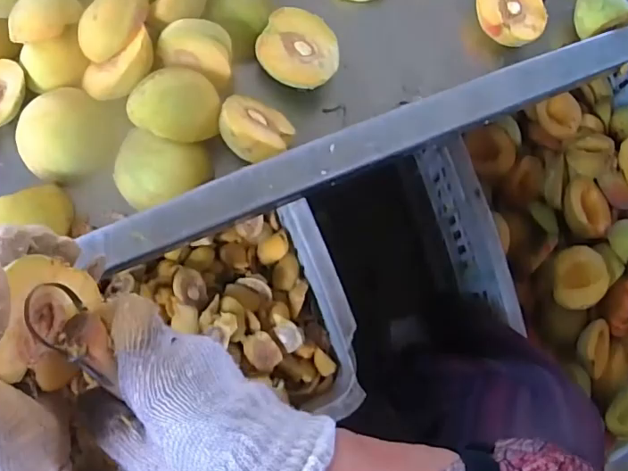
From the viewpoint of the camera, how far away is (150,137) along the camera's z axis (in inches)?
13.21

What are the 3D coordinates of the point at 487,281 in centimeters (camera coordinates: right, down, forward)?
(18.4, 4.2, 54.9)

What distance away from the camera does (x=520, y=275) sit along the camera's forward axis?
586 mm

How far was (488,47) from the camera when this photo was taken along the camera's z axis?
0.43 m

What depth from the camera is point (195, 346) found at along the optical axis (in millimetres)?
241

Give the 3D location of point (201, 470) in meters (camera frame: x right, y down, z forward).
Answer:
(-0.044, 0.101, 0.217)

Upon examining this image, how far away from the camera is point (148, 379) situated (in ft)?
0.72

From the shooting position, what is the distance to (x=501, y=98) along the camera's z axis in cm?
35.6

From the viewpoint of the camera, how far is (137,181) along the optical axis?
0.34 metres

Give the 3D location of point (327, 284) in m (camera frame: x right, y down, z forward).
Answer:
(0.012, 0.043, 0.486)

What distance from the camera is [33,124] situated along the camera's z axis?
0.34m

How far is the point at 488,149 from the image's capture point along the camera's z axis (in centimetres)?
58.3
